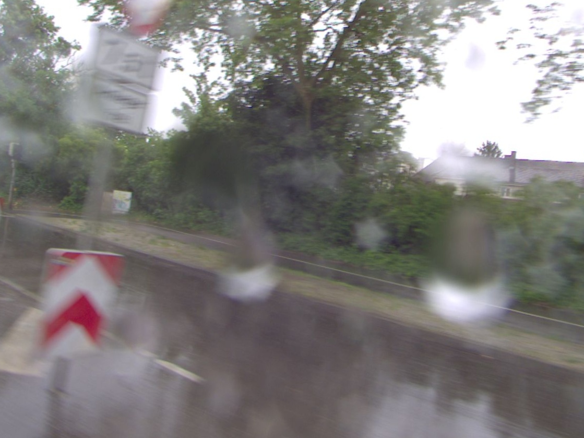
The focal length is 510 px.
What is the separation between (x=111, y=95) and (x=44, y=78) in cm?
43

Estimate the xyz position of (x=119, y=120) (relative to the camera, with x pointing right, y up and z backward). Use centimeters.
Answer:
(-123, 68, -373)

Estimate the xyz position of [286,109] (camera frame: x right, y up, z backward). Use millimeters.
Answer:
(-194, 3986, -19494)

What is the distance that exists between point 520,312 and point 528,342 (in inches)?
109

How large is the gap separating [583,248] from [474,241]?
2.57 meters

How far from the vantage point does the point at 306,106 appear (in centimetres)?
1930

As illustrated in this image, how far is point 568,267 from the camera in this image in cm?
1192

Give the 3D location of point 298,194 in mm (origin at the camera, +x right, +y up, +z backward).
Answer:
(261, 879, -19580)

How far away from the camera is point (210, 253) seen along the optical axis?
15058 millimetres

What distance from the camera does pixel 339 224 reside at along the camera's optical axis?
55.0ft

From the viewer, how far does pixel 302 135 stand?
63.4 feet

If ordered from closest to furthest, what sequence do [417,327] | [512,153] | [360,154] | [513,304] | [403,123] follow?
[417,327], [513,304], [403,123], [360,154], [512,153]

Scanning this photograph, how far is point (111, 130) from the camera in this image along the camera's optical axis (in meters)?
3.67

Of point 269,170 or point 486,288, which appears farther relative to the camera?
point 269,170

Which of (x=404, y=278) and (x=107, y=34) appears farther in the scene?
(x=404, y=278)

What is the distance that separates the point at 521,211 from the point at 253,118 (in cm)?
1054

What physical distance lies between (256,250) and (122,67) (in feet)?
46.0

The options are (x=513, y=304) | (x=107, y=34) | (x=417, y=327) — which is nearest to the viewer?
(x=107, y=34)

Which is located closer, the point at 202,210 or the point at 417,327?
the point at 417,327

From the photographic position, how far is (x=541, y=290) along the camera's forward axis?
11.9 metres

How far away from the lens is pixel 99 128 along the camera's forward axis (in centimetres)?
363

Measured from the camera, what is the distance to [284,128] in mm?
20167

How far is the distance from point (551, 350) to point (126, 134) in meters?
6.53
